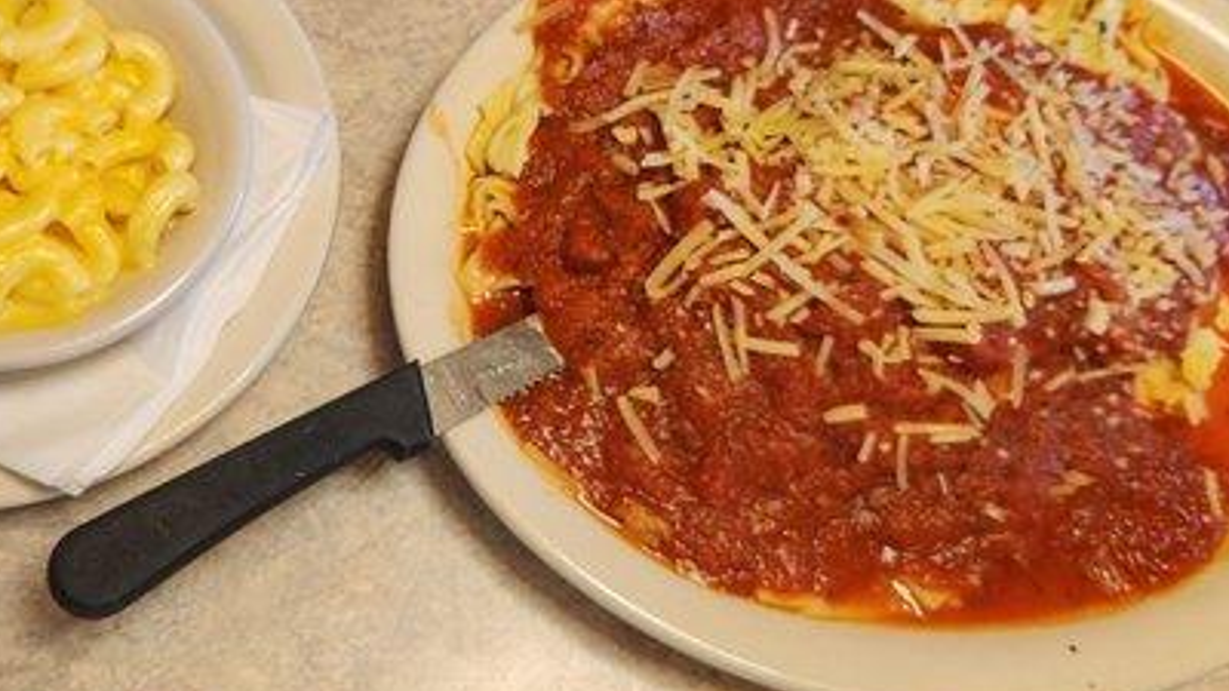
**Please report the distance between the lens and the spaghetti with marinara sauce.**
approximately 0.550 metres

**Could you tell me how far apart the spaghetti with marinara sauce at pixel <892, 277> and the white bowl at pixel <130, 293> really are?**
approximately 0.204 metres

**Distance from the white napkin on table at pixel <35, 400> to the spot at <327, 339>?**
approximately 0.086 metres

**Tell which is farther away: the spot at <686, 35> or the white bowl.**
the spot at <686, 35>

**distance the spot at <1092, 440> and the table knife at pixel <290, 465>**
approximately 0.214 metres

